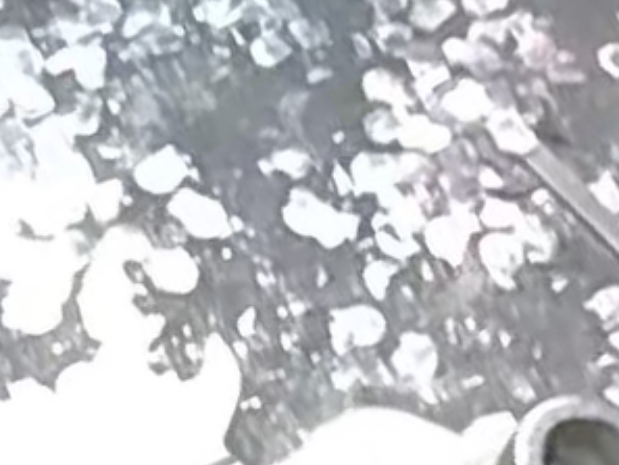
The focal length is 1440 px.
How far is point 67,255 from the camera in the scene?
1.483ft

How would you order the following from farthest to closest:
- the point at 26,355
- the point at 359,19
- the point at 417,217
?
the point at 359,19, the point at 417,217, the point at 26,355

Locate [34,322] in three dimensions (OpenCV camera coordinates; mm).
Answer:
(-84, 28, 439)

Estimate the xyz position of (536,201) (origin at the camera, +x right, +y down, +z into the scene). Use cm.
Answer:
(7.4, -1.1, 48.7)

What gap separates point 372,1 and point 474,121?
64mm

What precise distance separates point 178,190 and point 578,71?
0.153m

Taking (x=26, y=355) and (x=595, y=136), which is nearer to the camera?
(x=26, y=355)

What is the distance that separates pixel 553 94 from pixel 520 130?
2.3cm

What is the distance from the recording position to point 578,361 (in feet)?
1.488

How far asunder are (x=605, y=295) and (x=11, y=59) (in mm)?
214

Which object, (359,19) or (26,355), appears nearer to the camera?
(26,355)

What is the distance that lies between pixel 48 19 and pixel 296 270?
135 millimetres

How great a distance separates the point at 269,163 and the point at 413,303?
68 mm

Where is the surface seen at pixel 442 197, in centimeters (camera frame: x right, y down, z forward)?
(4.3, -1.2, 48.4)

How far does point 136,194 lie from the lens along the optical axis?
1.536 feet

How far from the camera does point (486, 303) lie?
0.462 metres

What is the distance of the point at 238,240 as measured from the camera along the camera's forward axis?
1.522 feet

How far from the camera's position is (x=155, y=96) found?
0.493 meters

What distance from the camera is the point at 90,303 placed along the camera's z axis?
445 millimetres

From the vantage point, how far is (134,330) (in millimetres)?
443

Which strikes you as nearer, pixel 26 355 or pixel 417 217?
pixel 26 355

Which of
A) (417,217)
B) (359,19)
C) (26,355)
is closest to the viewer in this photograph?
(26,355)

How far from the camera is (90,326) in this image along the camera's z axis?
44.2cm
